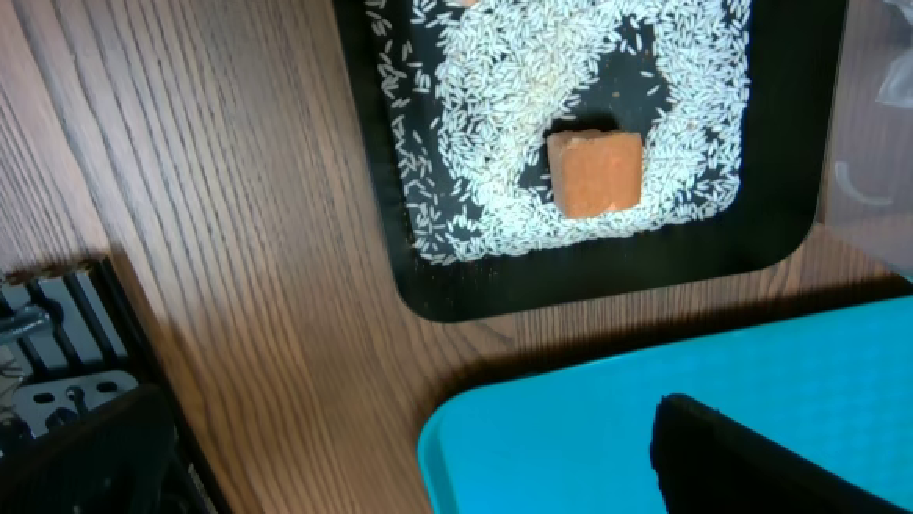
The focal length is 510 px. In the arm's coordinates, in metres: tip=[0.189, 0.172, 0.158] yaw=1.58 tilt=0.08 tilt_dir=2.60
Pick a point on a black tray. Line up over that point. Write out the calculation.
Black tray: at (730, 245)
Going straight down, the gripper lands at: (399, 174)
Offset right in the image ≈ 0.172 m
Offset up in the image ≈ -0.037 m
Image right, in the arm's axes = (cos(yaw), sin(yaw)) = (cos(1.58), sin(1.58)) = (-0.009, 1.000)
Image up, in the arm's axes = (-sin(yaw), cos(yaw)) = (-1.000, -0.009)
Move = offset right × image right + offset up × image up = 0.172 × (-0.009, 1.000) + (-0.037) × (-1.000, -0.009) = (0.035, 0.172) m
Target = tip + move = (0.189, 0.172) + (0.035, 0.172) = (0.224, 0.344) m
Distance to move = √(0.035² + 0.172²) = 0.176 m
Lined up before moving (within 0.02 m)? 0.176 ≥ 0.02, so no
